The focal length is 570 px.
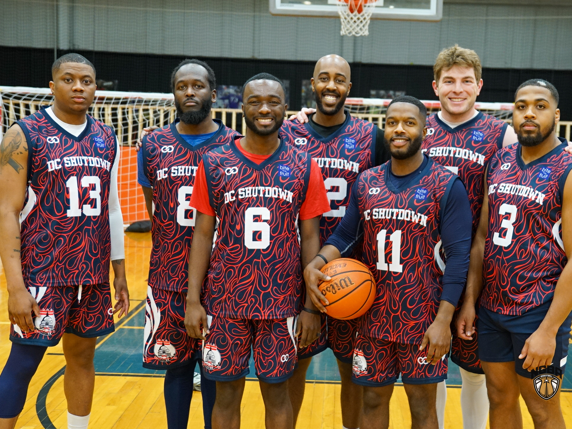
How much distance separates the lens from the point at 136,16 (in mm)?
13849

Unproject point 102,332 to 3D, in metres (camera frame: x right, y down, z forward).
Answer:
(-0.90, 0.58, 2.82)

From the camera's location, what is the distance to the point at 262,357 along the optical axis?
7.98 ft

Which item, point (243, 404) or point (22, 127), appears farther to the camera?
point (243, 404)

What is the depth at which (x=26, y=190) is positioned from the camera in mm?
2641

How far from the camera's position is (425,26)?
44.3ft

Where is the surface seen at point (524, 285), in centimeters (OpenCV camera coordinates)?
(99, 29, 235)

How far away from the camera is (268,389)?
2458mm

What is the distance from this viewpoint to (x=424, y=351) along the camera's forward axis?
2.44m

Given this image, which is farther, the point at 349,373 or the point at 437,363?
the point at 349,373

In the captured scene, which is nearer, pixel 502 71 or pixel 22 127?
pixel 22 127

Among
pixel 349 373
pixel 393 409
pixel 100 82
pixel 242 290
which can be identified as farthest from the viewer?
pixel 100 82

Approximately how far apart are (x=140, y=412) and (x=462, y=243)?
2.34 m

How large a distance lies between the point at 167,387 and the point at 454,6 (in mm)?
13054

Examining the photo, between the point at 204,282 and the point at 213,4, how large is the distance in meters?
12.6

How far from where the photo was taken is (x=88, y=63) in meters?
2.79

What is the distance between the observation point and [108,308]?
288 centimetres

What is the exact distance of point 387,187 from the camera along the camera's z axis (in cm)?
249

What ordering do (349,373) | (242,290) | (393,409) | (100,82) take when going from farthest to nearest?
(100,82), (393,409), (349,373), (242,290)

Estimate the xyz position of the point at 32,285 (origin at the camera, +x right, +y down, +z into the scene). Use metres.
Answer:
(-1.17, 0.33, 2.64)

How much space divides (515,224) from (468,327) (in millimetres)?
509

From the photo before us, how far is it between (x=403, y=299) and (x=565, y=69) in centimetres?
1291

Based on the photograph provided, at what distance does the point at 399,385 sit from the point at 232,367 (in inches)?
86.9
